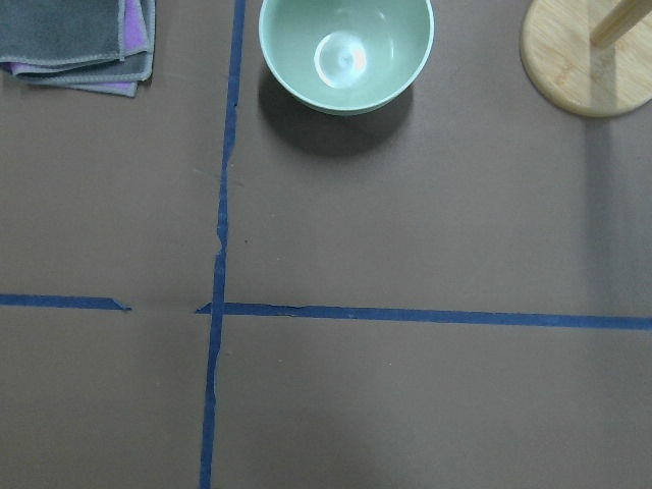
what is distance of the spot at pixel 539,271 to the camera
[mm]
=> 395mm
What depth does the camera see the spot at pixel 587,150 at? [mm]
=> 404mm
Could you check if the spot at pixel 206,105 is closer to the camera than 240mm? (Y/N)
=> N
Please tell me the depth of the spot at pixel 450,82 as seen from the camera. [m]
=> 0.411m
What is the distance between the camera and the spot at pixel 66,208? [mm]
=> 406mm
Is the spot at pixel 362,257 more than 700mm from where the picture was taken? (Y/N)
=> N
